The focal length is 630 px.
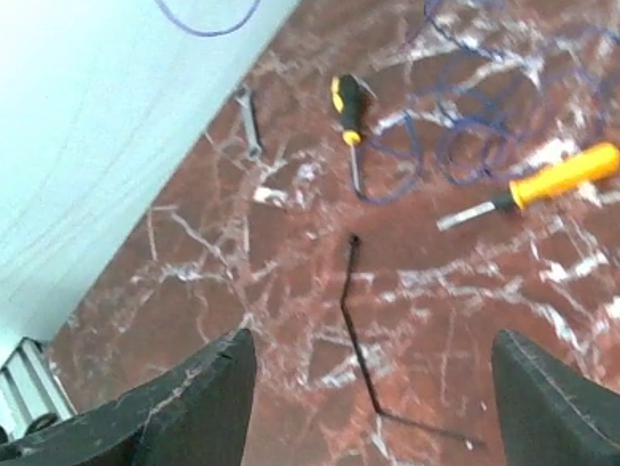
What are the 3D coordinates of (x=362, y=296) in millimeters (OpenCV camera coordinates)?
(41, 49, 482)

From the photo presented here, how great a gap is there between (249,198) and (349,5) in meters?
0.261

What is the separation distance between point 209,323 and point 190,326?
2.6cm

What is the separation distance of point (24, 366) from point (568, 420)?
31.29 inches

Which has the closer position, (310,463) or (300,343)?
(310,463)

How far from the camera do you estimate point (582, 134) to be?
1.398 feet

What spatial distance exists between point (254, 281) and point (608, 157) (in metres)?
0.322

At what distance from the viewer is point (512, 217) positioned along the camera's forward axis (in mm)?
429

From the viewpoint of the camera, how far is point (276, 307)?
53.9 cm

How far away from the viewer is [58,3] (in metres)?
0.722

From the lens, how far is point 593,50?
46.0 cm

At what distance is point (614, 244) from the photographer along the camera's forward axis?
36.8cm

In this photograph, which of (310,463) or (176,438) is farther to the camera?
(310,463)

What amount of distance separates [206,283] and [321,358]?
0.623 feet

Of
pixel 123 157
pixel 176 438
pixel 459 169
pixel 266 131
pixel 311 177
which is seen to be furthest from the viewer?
pixel 123 157

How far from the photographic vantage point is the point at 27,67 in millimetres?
724

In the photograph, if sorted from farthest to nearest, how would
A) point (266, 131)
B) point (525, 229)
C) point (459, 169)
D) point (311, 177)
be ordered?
point (266, 131), point (311, 177), point (459, 169), point (525, 229)

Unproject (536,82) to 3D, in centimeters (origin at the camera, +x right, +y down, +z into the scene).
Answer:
(17.7, -11.8, 48.0)

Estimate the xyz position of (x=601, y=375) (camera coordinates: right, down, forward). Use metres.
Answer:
(0.164, 0.080, 0.332)

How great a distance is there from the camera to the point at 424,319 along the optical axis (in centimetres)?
43.2

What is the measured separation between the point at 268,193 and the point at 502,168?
0.841 ft

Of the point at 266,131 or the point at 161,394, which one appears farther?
the point at 266,131

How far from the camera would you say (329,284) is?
0.512 meters
